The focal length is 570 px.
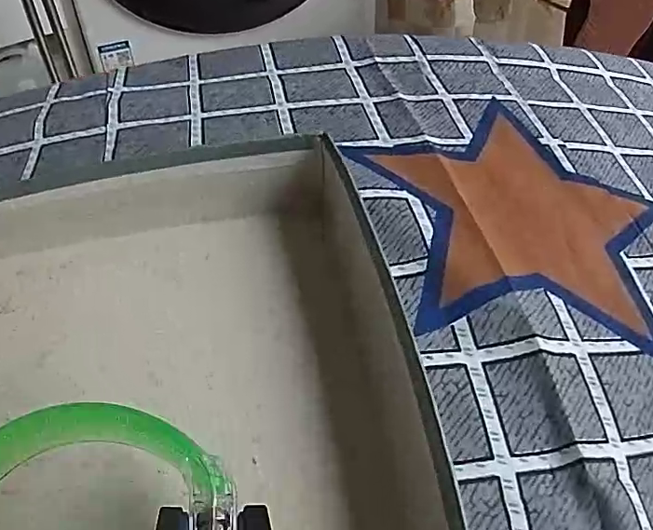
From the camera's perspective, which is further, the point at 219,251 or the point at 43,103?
the point at 43,103

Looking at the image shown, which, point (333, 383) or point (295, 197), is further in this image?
point (295, 197)

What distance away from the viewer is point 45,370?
0.559 ft

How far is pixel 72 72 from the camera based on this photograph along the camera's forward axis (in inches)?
41.97

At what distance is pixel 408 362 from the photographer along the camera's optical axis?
14.2cm

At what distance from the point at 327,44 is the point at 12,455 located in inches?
11.29

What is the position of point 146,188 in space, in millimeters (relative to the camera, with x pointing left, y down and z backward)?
(65, -30, -204)

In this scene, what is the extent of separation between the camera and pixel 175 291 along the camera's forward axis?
0.20 m

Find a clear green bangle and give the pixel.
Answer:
(0, 455)

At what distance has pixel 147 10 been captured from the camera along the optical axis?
1026mm

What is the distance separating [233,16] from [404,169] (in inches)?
38.19

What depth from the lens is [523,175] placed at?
0.25 meters

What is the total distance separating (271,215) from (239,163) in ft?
0.09

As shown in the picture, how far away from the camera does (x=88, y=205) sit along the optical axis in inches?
7.97

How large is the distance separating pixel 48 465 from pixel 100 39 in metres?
1.11

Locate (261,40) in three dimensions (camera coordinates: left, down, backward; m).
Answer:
(0.114, -0.472, -1.131)

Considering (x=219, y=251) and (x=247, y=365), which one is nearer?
(x=247, y=365)

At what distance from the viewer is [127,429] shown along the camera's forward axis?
4.91 inches
